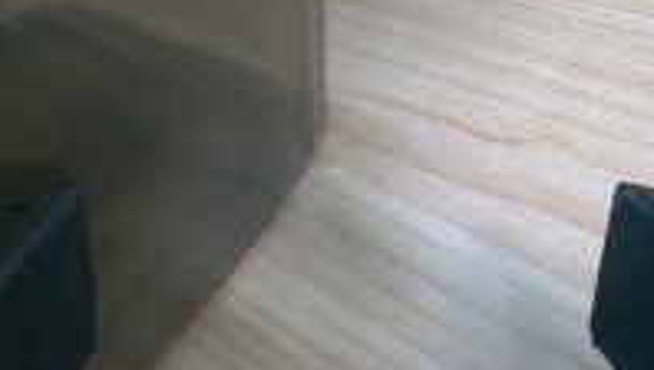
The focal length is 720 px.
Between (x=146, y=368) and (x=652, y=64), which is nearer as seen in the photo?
(x=146, y=368)

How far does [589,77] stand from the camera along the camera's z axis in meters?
0.184

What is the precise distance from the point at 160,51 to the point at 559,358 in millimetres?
95

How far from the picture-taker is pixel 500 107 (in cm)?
18.1

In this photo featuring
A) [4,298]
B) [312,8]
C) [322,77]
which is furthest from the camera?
[322,77]

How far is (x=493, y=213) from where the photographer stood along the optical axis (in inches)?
6.42

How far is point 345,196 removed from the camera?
17.0 centimetres

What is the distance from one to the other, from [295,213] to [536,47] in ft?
0.258

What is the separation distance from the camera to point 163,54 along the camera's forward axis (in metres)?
0.112

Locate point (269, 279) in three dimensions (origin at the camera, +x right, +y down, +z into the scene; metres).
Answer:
(-0.013, 0.021, 0.159)

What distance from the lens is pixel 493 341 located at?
0.145 metres

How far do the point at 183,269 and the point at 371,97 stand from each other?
0.071 metres

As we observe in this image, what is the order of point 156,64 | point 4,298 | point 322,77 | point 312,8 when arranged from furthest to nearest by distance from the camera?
point 322,77, point 312,8, point 156,64, point 4,298

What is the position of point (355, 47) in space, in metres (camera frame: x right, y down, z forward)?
(0.007, -0.038, 0.200)

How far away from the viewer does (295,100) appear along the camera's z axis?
156mm

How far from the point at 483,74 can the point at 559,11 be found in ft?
0.101

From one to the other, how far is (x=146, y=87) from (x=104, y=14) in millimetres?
14

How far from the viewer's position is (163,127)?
11.1cm

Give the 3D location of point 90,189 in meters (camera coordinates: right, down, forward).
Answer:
(-0.032, 0.001, 0.095)

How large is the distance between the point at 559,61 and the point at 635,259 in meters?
0.103

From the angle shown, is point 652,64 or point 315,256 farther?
point 652,64

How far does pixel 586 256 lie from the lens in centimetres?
15.4

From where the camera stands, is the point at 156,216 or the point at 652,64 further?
the point at 652,64
